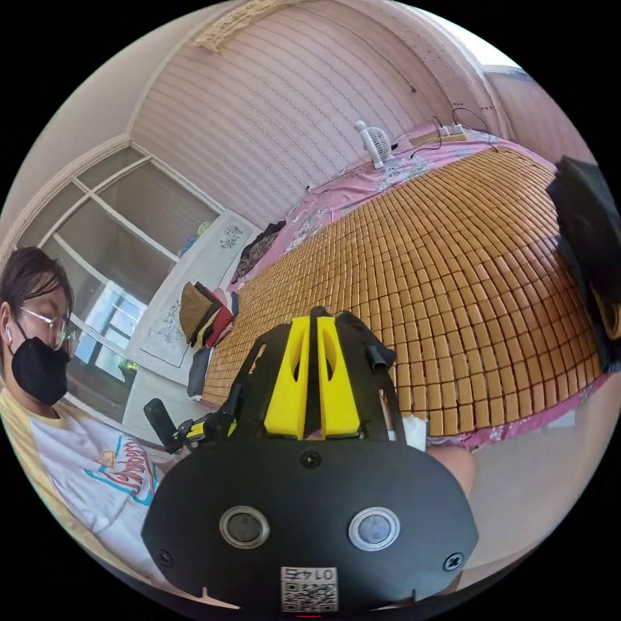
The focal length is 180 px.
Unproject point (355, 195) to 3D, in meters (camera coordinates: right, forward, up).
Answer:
(0.253, 0.903, 0.697)

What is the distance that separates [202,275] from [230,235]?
0.68 metres

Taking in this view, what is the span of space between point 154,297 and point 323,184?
1.97m

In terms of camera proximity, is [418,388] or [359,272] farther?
[359,272]

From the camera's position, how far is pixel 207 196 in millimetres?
1882

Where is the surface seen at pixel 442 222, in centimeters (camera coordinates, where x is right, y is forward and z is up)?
(37.7, 40.4, 26.9)

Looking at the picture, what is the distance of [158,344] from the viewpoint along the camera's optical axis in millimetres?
1175

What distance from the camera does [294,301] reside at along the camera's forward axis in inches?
28.44

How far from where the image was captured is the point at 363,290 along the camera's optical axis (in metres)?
0.49

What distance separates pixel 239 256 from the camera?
1935mm

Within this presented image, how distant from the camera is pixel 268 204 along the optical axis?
2.02 metres

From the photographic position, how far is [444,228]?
39.0cm

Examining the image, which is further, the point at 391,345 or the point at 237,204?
the point at 237,204

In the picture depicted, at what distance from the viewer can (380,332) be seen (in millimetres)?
390

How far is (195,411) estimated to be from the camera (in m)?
1.25

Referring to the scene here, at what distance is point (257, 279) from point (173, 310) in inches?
34.92

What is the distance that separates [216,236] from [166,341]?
130.5 centimetres

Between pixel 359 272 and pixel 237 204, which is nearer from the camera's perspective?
pixel 359 272

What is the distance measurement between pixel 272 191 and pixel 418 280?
7.147 ft

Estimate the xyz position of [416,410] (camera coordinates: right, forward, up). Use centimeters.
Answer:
(18.2, 25.8, -16.3)

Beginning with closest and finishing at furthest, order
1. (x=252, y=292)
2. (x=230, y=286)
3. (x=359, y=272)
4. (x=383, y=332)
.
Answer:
(x=383, y=332) → (x=359, y=272) → (x=252, y=292) → (x=230, y=286)

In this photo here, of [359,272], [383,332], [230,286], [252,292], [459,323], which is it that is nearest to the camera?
[459,323]

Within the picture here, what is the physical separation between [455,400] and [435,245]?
14.86 inches
